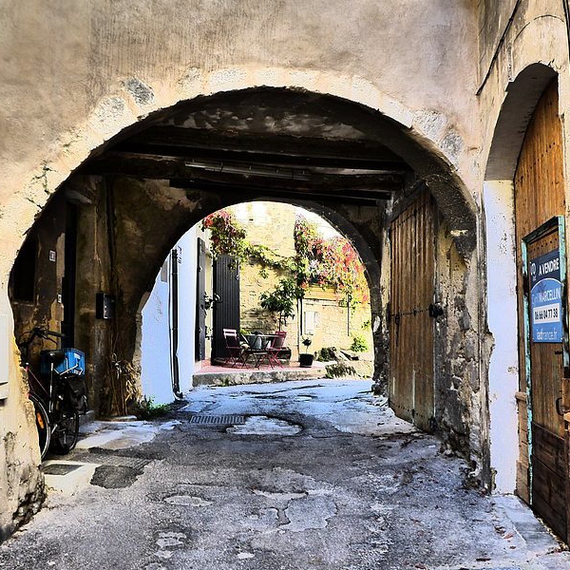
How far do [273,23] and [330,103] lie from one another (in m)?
0.65

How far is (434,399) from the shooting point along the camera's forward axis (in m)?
5.13

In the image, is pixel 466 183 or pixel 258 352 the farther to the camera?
pixel 258 352

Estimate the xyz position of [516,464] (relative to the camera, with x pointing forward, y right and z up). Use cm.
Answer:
(345, 145, -112)

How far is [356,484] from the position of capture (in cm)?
385

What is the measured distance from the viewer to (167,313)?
857 cm

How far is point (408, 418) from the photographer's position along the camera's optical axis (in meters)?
6.07

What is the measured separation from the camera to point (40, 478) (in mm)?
3315

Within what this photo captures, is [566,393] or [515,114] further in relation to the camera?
[515,114]

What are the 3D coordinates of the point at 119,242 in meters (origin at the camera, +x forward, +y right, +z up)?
(6.88, -2.04, 0.52)

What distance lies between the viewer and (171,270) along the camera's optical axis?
8.77m

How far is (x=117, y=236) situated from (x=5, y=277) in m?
3.70

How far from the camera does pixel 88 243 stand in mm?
6244

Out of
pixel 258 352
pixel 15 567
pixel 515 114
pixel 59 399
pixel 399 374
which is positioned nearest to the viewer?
pixel 15 567

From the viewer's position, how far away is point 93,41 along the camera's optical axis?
3.62 meters

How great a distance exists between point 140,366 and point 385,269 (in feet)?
12.2

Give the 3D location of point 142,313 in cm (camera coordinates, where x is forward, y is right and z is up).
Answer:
(712, -183, -37)

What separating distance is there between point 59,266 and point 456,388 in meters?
3.80

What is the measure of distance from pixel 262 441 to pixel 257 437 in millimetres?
200

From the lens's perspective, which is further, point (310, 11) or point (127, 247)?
point (127, 247)

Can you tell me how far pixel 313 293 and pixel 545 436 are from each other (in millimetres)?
13823

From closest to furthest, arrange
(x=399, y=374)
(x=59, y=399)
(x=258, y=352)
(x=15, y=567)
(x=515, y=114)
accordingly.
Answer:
1. (x=15, y=567)
2. (x=515, y=114)
3. (x=59, y=399)
4. (x=399, y=374)
5. (x=258, y=352)

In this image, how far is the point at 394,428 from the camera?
18.8 ft
